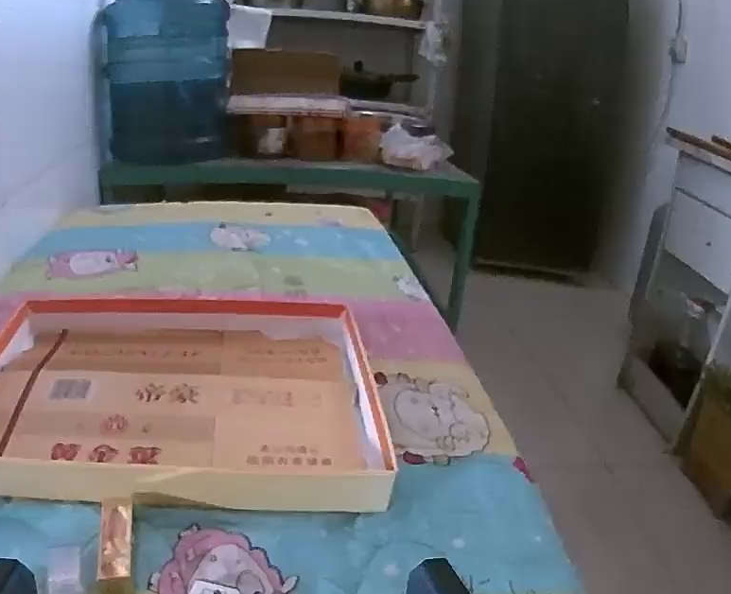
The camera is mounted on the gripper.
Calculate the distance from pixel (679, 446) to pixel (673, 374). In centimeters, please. They're about 24.1 cm apart.
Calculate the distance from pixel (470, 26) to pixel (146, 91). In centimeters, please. They're about 149.7 cm apart.
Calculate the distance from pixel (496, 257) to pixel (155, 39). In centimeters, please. They're about 161.6 cm apart.
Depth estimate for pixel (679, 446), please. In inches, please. 52.2 in.
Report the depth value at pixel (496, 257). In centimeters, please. Roughly 233.5 cm.
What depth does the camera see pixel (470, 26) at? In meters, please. The depth is 2.142 m.
